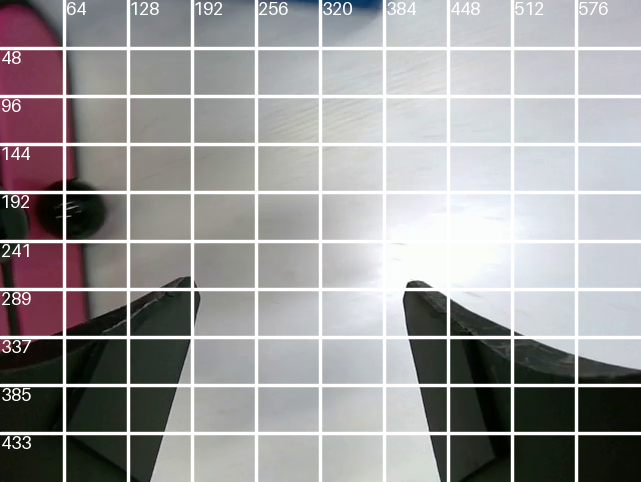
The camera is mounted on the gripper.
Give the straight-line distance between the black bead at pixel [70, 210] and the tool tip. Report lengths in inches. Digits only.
4.8

